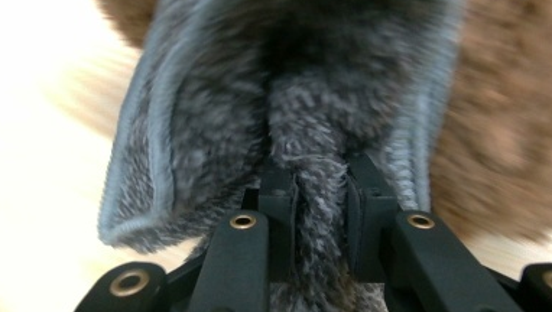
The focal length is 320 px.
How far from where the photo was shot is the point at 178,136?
0.084m

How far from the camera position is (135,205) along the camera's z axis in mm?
90

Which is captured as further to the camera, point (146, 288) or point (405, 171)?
point (405, 171)

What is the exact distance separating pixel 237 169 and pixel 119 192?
34 mm

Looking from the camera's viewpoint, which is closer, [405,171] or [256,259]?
[256,259]

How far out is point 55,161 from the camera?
0.186 metres

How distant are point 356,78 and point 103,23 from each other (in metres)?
0.232

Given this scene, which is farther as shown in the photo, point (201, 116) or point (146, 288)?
point (201, 116)

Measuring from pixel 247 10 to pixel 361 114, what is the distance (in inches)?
1.63

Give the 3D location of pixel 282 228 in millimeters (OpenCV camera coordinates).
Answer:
(2, 17, 74)

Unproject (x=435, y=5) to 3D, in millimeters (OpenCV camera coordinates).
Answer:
(41, -39, 78)

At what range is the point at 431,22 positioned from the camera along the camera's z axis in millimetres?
80

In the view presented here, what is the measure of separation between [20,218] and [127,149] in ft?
0.432

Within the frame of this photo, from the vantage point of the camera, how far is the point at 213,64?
0.080 metres

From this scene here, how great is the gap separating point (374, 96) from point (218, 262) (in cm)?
6.0

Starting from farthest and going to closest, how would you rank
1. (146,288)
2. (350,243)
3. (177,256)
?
(177,256)
(350,243)
(146,288)

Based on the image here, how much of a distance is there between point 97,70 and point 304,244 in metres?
0.206

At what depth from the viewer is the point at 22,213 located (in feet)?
0.565

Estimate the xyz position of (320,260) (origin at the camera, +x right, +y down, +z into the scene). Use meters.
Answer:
(0.011, 0.027, 0.080)

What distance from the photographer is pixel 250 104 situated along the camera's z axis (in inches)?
3.52

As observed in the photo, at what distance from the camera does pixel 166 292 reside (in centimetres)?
6.1

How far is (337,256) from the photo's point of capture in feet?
0.263

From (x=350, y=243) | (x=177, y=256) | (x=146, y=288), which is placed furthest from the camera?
(x=177, y=256)
